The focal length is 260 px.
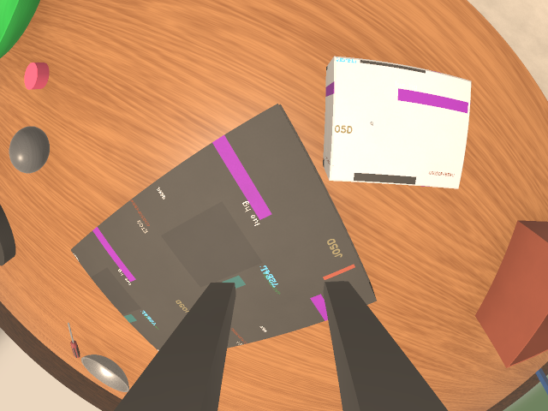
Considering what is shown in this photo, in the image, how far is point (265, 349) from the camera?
0.218 m

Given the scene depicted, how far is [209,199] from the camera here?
0.141 meters

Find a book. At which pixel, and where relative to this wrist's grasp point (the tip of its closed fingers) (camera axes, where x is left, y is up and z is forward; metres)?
(228,234), offset (0.029, 0.009, 0.070)

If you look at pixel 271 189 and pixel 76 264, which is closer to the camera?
pixel 271 189

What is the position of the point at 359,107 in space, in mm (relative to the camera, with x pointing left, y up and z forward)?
(-38, 43, 104)

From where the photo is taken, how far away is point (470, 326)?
0.633ft

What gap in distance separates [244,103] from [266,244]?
0.273ft

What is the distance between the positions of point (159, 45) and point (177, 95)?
37 mm

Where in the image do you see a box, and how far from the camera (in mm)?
(394, 124), 104 mm

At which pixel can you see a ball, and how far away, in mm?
(29,149), 131 mm

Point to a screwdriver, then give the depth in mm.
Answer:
(74,345), 268 mm

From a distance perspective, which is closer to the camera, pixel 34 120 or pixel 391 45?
pixel 391 45

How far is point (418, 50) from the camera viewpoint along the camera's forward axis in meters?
0.117

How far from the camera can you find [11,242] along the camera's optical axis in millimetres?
209

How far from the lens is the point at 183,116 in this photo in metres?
0.146

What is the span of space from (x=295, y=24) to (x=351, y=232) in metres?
0.134

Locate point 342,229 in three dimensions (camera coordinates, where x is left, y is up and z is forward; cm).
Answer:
(-3.8, -1.4, 14.0)

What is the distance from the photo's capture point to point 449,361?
0.217 m

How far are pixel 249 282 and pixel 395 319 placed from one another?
5.32 inches

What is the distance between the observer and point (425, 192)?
149 mm

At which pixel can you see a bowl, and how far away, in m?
(104,373), 0.284 m

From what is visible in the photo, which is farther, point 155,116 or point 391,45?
point 155,116

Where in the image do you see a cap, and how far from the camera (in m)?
(36,75), 0.124 m
